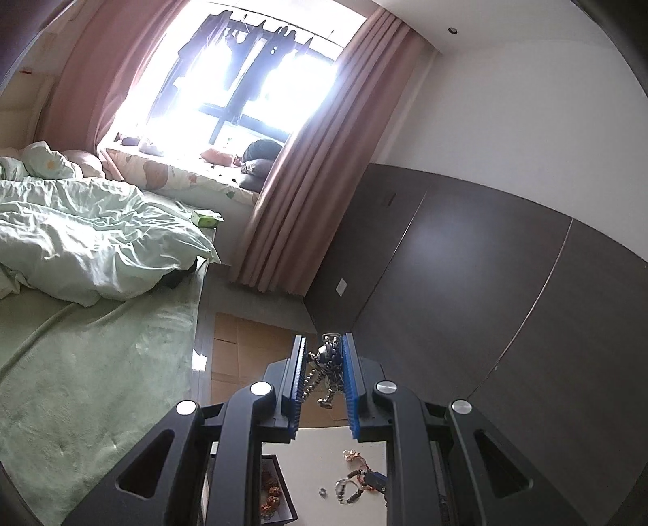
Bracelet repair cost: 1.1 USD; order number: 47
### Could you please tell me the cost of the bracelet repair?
The bracelet repair costs 1.1 USD.

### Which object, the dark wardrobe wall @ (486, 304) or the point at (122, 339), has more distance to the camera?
the dark wardrobe wall @ (486, 304)

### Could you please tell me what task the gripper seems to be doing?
Holding and moving metallic jewellery

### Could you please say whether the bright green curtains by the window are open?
They're open, but pink, not green

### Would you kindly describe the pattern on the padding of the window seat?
A floral-looking print on white

